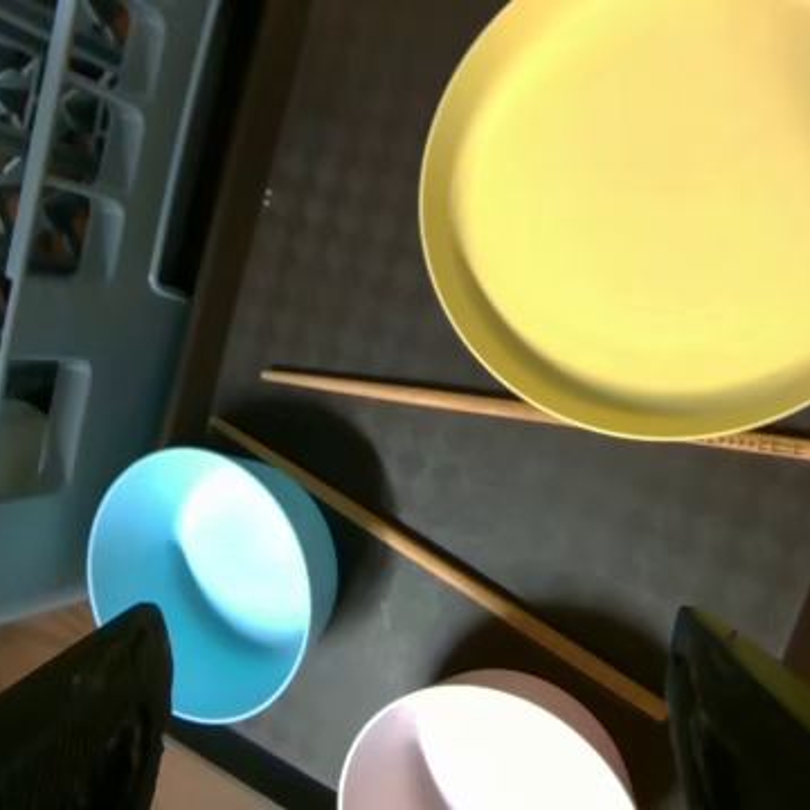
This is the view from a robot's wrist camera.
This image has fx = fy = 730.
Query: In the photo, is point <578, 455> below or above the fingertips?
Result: above
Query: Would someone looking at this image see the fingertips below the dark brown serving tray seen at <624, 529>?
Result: yes
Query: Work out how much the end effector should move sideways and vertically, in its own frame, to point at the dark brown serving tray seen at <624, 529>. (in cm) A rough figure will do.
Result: 8 centimeters to the right, 10 centimeters down
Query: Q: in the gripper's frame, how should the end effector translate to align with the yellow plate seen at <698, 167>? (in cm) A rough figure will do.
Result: 11 centimeters to the right, 4 centimeters up
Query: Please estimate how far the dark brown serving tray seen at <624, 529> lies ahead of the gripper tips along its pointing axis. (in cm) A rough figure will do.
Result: 17 centimeters
